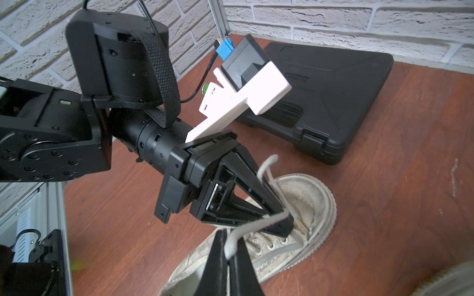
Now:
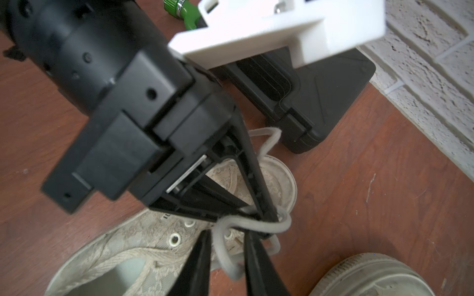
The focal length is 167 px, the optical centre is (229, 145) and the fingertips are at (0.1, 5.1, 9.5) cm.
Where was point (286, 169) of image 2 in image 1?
[314, 181]
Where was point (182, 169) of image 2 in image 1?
[209, 194]
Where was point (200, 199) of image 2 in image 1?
[231, 213]
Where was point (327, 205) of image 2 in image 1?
[391, 210]
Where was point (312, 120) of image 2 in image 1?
[326, 132]
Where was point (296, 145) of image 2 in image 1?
[326, 157]
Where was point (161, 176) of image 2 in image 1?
[201, 201]
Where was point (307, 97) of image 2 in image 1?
[317, 114]
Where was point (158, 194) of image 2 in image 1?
[202, 211]
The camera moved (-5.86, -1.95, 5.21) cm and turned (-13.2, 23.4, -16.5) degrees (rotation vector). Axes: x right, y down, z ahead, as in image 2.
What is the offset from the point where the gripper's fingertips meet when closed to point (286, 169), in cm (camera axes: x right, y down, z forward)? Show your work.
Match in image 1: (314, 181)
Lens distortion: small
Without the rotation = (314, 181) rotated by (13.2, -23.4, 16.5) degrees = (232, 151)
Parallax in x = 232 - 286 = -54 px
Pixels from centre = 232 - 229 = 3 px
Depth = (focal length * move right - pixels from centre * move ahead) / parallax = (167 * (-5.86) - 3 * 5.21) / (-54) = (-978.62 - 15.63) / (-54) = -994.25 / (-54) = 18.4 cm
Right of the camera: about 6.4 cm
Down from the camera: about 2.5 cm
Offset = (right, down, depth) - fingertips = (6.4, 2.5, 18.4) - (0.1, 5.1, 9.5) = (6.3, -2.6, 8.9) cm
Between the fingers? no
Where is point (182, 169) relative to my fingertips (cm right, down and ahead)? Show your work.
Match in image 1: (209, 194)
Lens distortion: small
Without the rotation = (209, 194) rotated by (13.2, -23.4, 16.5) degrees = (125, 139)
Parallax in x = 125 - 182 = -57 px
Pixels from centre = 125 - 229 = -104 px
Depth = (focal length * move right - pixels from centre * move ahead) / parallax = (167 * (-5.86) - (-104) * 5.21) / (-57) = (-978.62 - (-541.84)) / (-57) = -436.78 / (-57) = 7.7 cm
Right of the camera = (x - centre x) * depth / focal length = (182 - 229) * 7.7 / 167 = -2.2 cm
Down from the camera = (y - centre y) * depth / focal length = (169 - 145) * 7.7 / 167 = 1.1 cm
Offset = (right, down, depth) - fingertips = (-2.2, 1.1, 7.7) - (0.1, 5.1, 9.5) = (-2.3, -4.0, -1.8) cm
Between the fingers? no
